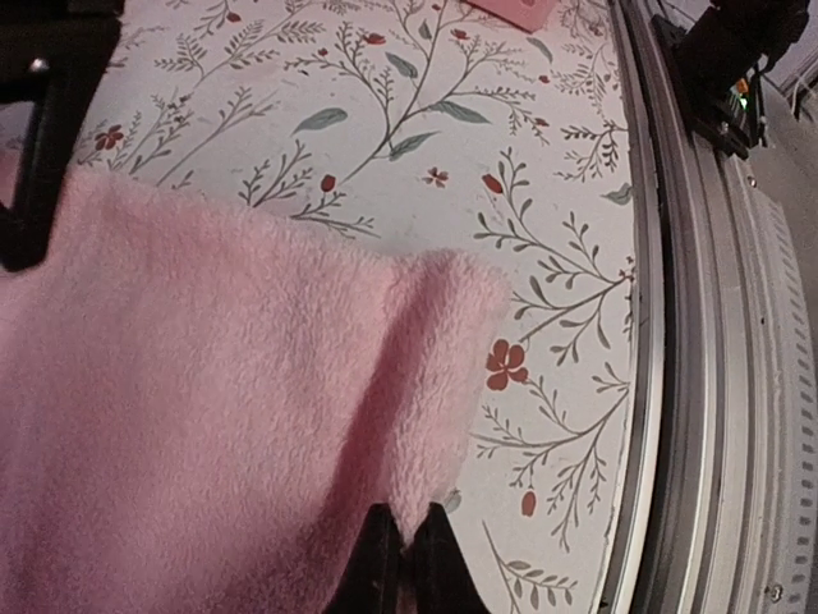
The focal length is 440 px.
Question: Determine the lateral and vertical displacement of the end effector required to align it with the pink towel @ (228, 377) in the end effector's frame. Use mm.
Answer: left: 48 mm; up: 21 mm

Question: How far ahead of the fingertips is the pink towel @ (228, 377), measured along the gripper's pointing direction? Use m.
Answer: 0.028 m

